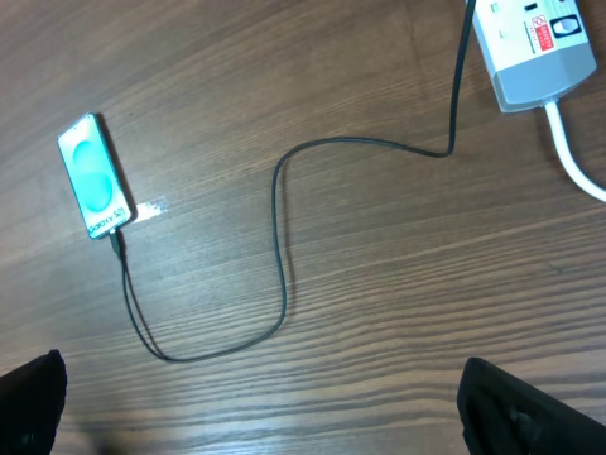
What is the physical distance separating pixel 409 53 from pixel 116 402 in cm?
49.2

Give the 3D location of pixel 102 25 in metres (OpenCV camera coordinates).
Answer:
(-0.248, -0.250, 0.482)

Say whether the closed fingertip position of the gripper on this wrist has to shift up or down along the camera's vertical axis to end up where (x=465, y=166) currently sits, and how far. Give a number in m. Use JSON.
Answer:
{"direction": "up", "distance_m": 0.087}

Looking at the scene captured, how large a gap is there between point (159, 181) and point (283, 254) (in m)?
0.170

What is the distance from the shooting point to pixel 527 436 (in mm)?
76

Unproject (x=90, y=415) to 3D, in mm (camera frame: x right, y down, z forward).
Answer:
(-262, 231, 478)

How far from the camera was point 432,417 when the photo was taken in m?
0.370

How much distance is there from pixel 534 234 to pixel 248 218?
25.5cm

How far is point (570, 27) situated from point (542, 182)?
0.386 ft

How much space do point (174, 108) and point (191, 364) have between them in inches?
11.27

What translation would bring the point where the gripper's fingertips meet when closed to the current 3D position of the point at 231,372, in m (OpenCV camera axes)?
(-0.066, 0.117, 0.331)

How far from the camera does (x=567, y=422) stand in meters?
0.069

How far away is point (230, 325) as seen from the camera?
426 millimetres

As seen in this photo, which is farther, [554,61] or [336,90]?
[336,90]

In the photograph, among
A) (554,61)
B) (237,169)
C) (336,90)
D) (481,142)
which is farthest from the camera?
(237,169)

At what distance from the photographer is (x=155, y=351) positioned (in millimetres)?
452

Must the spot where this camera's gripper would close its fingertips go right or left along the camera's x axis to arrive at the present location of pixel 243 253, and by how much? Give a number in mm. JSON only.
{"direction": "left", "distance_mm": 54}

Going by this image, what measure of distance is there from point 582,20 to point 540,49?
5.0cm

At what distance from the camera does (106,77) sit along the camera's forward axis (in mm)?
479

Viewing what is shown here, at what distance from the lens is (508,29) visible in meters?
0.336

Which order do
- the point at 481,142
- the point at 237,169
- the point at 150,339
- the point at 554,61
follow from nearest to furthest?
1. the point at 554,61
2. the point at 481,142
3. the point at 237,169
4. the point at 150,339

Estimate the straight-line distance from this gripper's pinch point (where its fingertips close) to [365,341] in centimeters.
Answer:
30.9

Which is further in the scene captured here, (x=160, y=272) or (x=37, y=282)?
(x=37, y=282)

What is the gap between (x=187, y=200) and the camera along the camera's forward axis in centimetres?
44.4

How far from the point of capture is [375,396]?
0.384 m

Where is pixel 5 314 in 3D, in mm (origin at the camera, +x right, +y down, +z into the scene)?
(-409, 119, 522)

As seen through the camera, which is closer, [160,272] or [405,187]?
[405,187]
